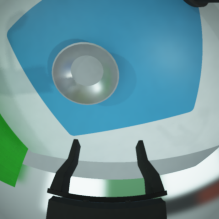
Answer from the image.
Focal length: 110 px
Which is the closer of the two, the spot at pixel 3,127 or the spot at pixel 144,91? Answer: The spot at pixel 144,91
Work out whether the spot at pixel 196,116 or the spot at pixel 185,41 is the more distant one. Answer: The spot at pixel 196,116
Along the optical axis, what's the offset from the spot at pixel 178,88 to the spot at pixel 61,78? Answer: -0.035 metres
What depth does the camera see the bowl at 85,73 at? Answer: 0.225 metres
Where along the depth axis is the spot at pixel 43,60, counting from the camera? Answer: 0.201 metres
